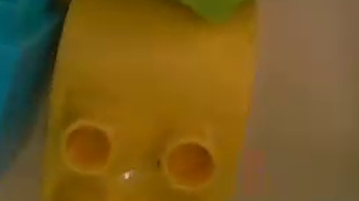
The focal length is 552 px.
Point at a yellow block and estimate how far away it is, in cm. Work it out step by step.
Pixel: (144, 128)
Endpoints: (47, 125), (236, 161)
Apparent size = √((236 - 47)² + (161 - 125)²) = 192 px
Physical size ≈ 3.1 cm
Distance from the camera = focal length · physical size / apparent size = 552 · 3.1 / 192 = 8.9 cm
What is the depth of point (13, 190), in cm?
11.5
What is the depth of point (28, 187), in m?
0.115
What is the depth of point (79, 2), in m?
0.092
